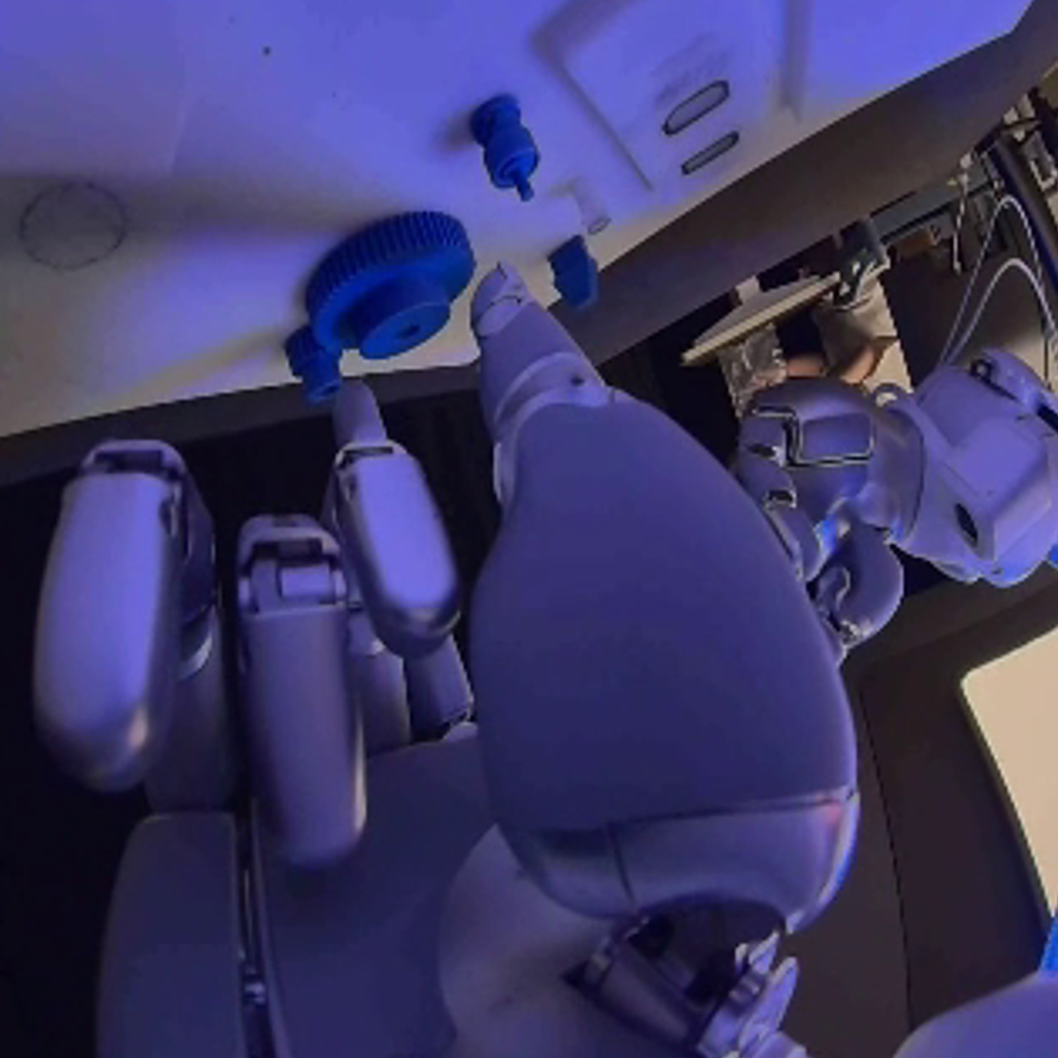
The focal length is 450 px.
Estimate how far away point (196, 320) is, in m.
0.12
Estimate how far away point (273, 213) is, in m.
0.10
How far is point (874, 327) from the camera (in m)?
1.17
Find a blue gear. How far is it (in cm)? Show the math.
Location: (391, 287)
Opposite edges: (309, 314), (472, 260)
Apparent size = √((472 - 309)² + (314 - 260)²) = 172 px
Real size ≈ 5.5 cm
Distance from the camera = focal length · real size / apparent size = 450 · 5.5 / 172 = 14.4 cm
